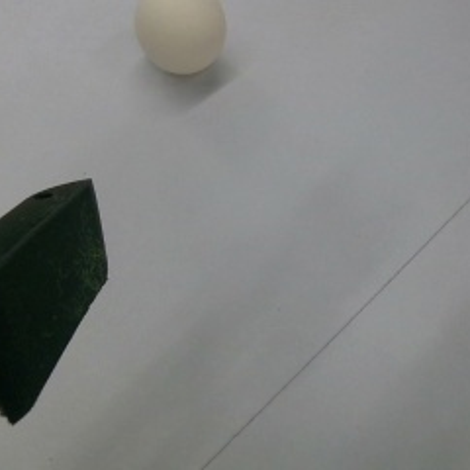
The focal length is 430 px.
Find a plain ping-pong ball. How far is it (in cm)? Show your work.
Location: (179, 24)
Edges: (138, 37), (224, 37)
Apparent size = 224 - 138 = 86 px
True size ≈ 3.6 cm
Distance = focal length · true size / apparent size = 430 · 3.6 / 86 = 18.0 cm
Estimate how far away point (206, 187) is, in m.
0.178
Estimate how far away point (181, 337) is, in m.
0.152
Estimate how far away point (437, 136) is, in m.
0.197
